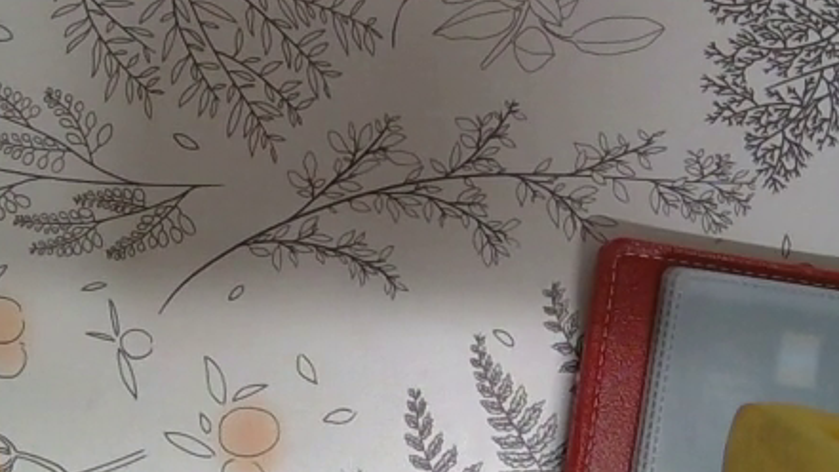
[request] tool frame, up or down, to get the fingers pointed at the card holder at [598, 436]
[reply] In the gripper's frame, pointing straight at the card holder at [598, 436] requires the gripper to move down.
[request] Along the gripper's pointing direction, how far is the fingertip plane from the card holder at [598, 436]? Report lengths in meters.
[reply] Still 0.046 metres.
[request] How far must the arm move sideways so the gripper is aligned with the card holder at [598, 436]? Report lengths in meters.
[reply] For the card holder at [598, 436]: 0.051 metres to the right.
